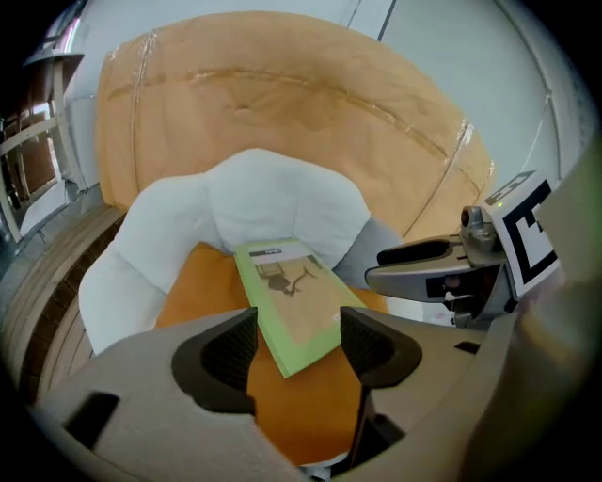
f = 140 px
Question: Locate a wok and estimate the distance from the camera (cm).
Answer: not in this picture

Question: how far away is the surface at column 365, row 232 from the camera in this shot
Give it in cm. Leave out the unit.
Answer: 39.5

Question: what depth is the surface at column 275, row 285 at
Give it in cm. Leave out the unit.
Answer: 21.2

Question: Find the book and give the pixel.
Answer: column 290, row 301

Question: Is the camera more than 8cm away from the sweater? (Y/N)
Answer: no sweater in view

